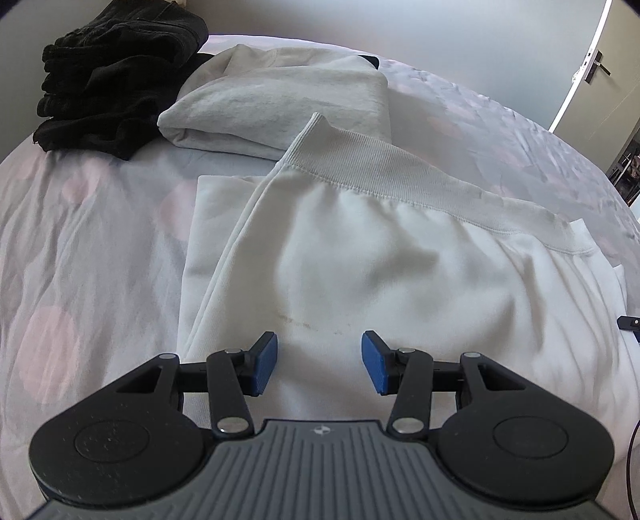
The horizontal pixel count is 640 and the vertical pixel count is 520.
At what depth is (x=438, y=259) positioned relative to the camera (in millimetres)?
212

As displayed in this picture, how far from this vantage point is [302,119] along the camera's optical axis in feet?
0.86

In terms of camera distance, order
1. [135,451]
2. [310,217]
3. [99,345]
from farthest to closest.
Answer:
[310,217] > [99,345] > [135,451]

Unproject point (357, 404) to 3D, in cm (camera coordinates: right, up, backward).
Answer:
(2.1, -7.8, -15.7)

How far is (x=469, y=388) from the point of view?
0.236 feet

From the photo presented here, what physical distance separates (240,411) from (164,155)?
302mm

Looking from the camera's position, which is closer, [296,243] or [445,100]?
[296,243]

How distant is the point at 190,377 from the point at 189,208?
187 mm

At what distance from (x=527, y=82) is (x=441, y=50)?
1.929 ft

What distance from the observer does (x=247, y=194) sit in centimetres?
23.0

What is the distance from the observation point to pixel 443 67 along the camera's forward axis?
1.34 metres

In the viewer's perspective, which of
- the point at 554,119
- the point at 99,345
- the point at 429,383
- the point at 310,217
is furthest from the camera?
the point at 554,119

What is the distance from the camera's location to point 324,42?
4.403 feet

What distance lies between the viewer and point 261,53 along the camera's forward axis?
1.205ft

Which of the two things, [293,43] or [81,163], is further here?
[293,43]

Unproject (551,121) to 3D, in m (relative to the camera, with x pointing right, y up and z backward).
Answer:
(1.526, 0.970, -1.351)

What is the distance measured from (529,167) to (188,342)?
646 mm

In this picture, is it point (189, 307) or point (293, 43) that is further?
point (293, 43)

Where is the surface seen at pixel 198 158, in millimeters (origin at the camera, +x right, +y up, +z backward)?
(-128, 114, -278)

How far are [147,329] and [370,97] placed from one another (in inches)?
13.46

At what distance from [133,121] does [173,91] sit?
0.190 feet

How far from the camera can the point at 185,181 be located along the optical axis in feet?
0.84

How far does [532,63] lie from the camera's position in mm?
1117
